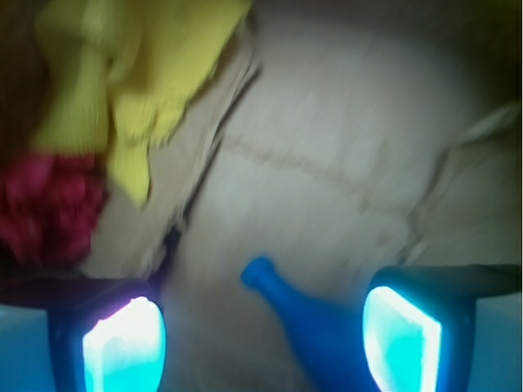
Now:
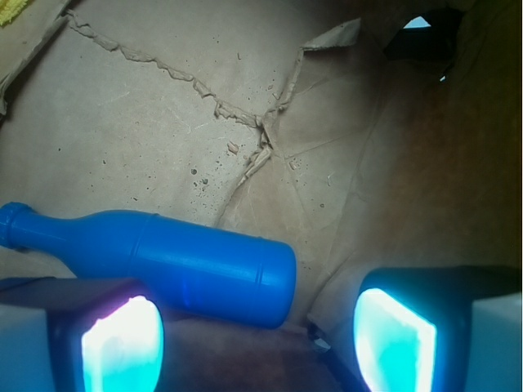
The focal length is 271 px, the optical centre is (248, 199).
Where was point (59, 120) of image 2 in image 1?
[226, 231]
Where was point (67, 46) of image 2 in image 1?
[224, 165]
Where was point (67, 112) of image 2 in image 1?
[232, 224]
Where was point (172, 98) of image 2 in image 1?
[317, 199]
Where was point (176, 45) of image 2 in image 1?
[317, 147]
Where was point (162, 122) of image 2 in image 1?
[310, 223]
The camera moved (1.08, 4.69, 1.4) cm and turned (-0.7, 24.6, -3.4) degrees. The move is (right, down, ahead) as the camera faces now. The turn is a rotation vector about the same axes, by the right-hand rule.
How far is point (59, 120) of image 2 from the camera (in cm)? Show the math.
In image 1: (226, 231)
Lens distortion: too large to triangulate
Depth: about 11.0 cm
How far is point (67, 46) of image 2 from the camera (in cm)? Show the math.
In image 1: (224, 165)
Lens distortion: too large to triangulate
Depth: about 11.3 cm
